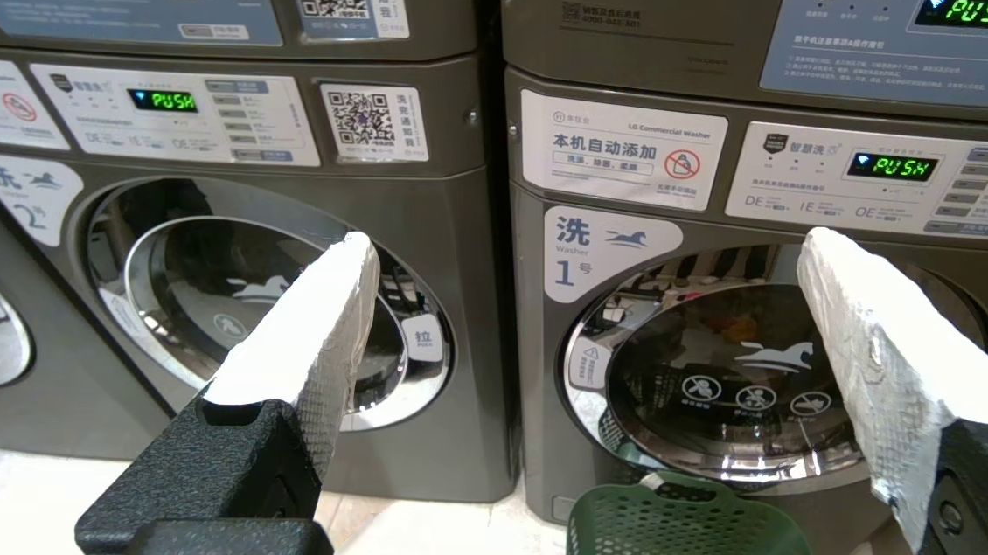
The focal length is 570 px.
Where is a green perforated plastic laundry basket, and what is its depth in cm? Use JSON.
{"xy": [685, 525], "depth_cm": 94.3}
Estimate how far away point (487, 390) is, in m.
0.946
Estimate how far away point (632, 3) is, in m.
0.452
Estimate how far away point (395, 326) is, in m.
0.839
